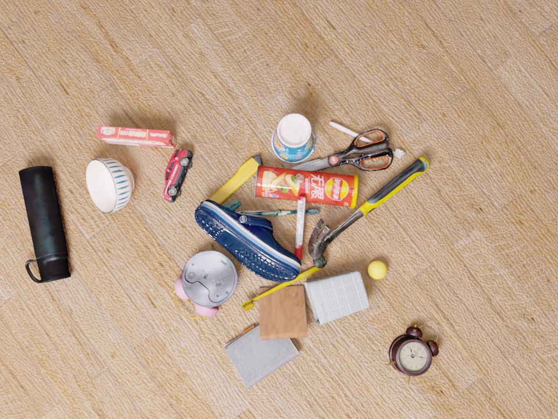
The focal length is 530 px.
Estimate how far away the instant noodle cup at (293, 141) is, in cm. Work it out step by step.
Opposite edges: (293, 113), (293, 163)
True size across the view ≈ 10.6 cm
Size in the image = 163 - 113 = 50 px
Depth = focal length · true size / size in the image = 530 · 10.6 / 50 = 112.4 cm
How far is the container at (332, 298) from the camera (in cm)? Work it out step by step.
Opposite edges: (310, 304), (365, 287)
True size across the view ≈ 11.9 cm
Size in the image = √((365 - 310)² + (304 - 287)²) = 58 px
Depth = focal length · true size / size in the image = 530 · 11.9 / 58 = 108.7 cm
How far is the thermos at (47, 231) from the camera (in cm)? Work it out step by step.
Opposite edges: (37, 165), (49, 281)
True size across the view ≈ 24.9 cm
Size in the image = √((49 - 37)² + (281 - 165)²) = 117 px
Depth = focal length · true size / size in the image = 530 · 24.9 / 117 = 112.8 cm
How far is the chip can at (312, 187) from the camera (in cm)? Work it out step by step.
Opposite edges: (256, 180), (357, 192)
True size across the view ≈ 21.7 cm
Size in the image = √((357 - 256)² + (192 - 180)²) = 102 px
Depth = focal length · true size / size in the image = 530 · 21.7 / 102 = 112.8 cm
